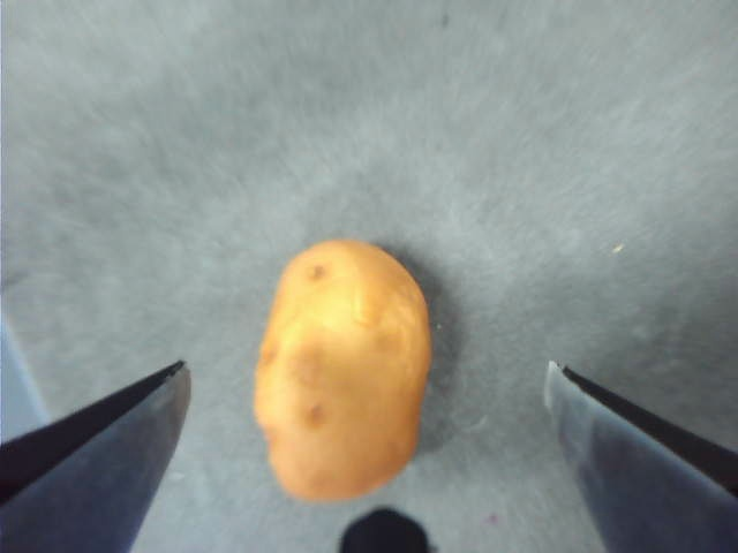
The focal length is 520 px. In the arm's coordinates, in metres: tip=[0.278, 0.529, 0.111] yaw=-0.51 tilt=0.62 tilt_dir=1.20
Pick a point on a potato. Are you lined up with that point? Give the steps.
Potato: pixel (344, 369)
Going straight down, the gripper lands at: (389, 381)
Error right in the picture ≈ -0.014 m
Error up in the picture ≈ 0.003 m
Picture right, in the arm's axes = (cos(yaw), sin(yaw)) = (cos(-0.51), sin(-0.51)) = (0.873, -0.488)
Picture up, in the arm's axes = (-sin(yaw), cos(yaw)) = (0.488, 0.873)
Move = error right × picture right + error up × picture up = -0.014 × (0.873, -0.488) + 0.003 × (0.488, 0.873) = (-0.011, 0.009) m
New position = tip + move = (0.278, 0.529) + (-0.011, 0.009) = (0.267, 0.538) m
Length of the move = √((-0.011)² + 0.009²) = 0.014 m
Lined up (within 0.02 m)? 0.014 < 0.02, so yes
